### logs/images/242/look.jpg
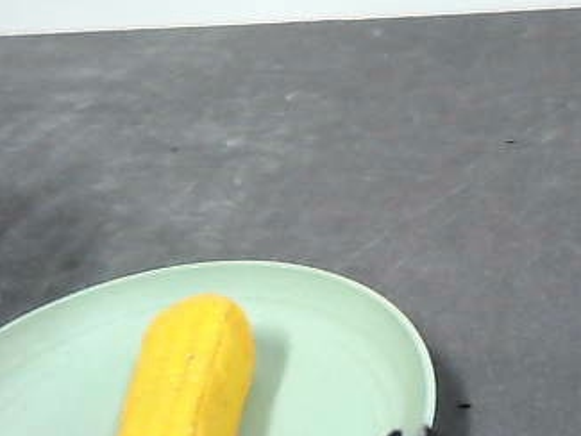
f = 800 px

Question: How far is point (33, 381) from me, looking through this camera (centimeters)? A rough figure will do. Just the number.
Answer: 35

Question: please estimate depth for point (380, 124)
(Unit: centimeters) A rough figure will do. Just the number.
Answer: 56

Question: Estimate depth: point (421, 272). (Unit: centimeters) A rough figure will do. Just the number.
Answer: 39

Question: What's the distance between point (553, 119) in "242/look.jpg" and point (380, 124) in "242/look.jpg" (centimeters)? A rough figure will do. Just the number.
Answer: 12

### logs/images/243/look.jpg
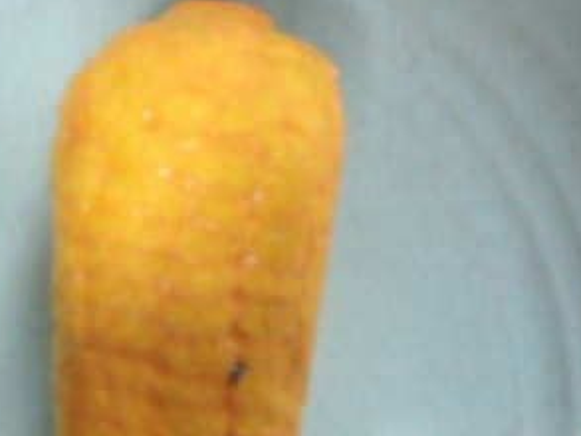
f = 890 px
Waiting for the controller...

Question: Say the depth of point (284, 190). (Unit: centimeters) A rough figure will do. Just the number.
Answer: 11

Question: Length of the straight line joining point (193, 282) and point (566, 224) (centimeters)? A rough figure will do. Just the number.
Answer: 8

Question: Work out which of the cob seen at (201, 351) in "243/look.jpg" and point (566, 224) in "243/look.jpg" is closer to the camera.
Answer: cob seen at (201, 351) in "243/look.jpg"

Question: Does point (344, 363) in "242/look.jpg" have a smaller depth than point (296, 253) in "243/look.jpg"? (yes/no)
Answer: No.

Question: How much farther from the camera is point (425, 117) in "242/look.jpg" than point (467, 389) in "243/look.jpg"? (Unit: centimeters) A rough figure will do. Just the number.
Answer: 40

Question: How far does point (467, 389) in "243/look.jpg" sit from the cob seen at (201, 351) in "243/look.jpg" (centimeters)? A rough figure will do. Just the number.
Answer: 7

